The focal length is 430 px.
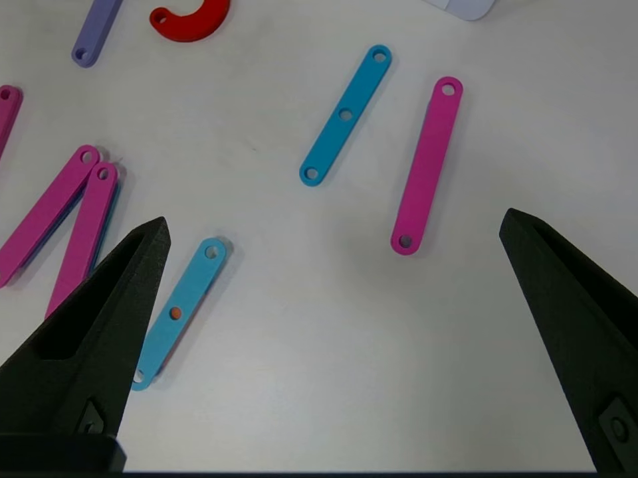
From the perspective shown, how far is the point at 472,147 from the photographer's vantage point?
1.043 feet

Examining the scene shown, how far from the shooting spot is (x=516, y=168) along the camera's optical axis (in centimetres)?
31.4

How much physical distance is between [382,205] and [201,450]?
0.214m

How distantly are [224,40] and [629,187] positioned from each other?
0.317m

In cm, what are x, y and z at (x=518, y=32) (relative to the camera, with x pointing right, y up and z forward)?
(14.9, 15.4, 32.9)

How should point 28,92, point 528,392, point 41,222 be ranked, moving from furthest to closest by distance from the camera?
point 28,92 > point 41,222 > point 528,392

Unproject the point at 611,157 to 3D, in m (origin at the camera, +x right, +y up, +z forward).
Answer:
(0.206, 0.058, 0.312)

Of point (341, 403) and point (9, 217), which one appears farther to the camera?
point (9, 217)

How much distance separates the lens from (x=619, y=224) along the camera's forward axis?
305 millimetres

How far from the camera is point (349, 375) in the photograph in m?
0.297

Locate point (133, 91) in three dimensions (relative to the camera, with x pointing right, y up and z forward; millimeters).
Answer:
(-148, 117, 338)

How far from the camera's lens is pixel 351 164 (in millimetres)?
320

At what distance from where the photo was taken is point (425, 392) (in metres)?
0.293

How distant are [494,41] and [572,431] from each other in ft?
0.918

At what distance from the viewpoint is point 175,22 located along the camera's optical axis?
33.7 cm

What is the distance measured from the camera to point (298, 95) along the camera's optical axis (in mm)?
331

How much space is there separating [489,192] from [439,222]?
0.136ft

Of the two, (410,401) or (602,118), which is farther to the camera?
(602,118)

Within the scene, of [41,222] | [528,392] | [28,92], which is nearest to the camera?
[528,392]

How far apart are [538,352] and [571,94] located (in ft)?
0.611

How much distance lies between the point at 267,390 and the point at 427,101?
0.786 ft

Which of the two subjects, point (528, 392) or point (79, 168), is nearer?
point (528, 392)

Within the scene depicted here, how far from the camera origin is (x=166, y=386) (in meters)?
0.302
